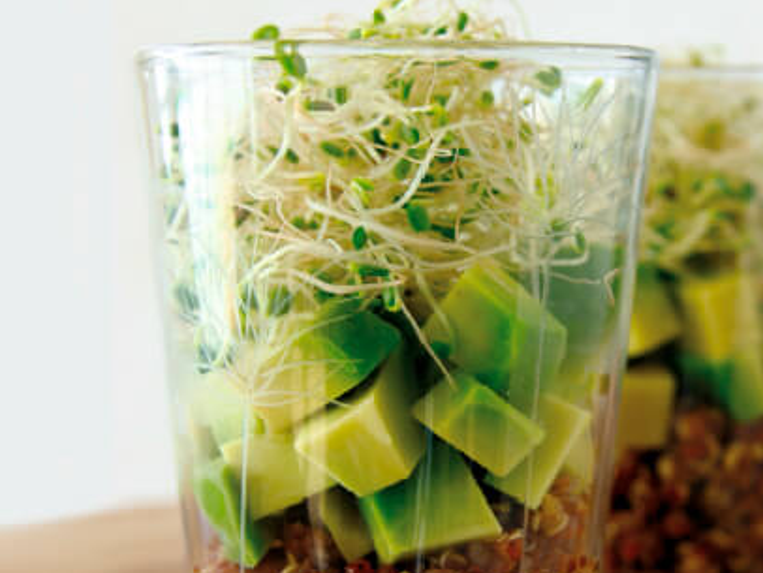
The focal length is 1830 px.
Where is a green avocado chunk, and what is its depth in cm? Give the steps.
Pixel: (498, 333)
Opposite edges: (453, 284), (547, 384)
Apparent span = √((547 − 453)² + (384 − 284)²) = 137 px
True span ≈ 2.2 cm
Depth = focal length × true span / apparent span = 1830 × 2.2 / 137 = 29.4 cm
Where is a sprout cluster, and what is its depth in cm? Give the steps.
Pixel: (395, 170)
Opposite edges: (181, 263), (602, 83)
Apparent span = √((602 − 181)² + (263 − 83)²) = 458 px
True span ≈ 7.4 cm
Depth = focal length × true span / apparent span = 1830 × 7.4 / 458 = 29.6 cm
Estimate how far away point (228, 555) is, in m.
0.31
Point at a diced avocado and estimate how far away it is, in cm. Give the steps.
Pixel: (320, 361)
Opposite edges: (258, 412), (376, 316)
Apparent span = √((376 − 258)² + (412 − 316)²) = 152 px
True span ≈ 2.4 cm
Depth = focal length × true span / apparent span = 1830 × 2.4 / 152 = 28.9 cm
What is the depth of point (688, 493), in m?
0.37
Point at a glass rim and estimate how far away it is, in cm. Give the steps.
Pixel: (414, 46)
Opposite edges: (140, 49), (658, 57)
Apparent span = √((658 − 140)² + (57 − 49)²) = 518 px
True span ≈ 8.5 cm
Depth = focal length × true span / apparent span = 1830 × 8.5 / 518 = 30.0 cm
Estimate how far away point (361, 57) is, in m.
0.29
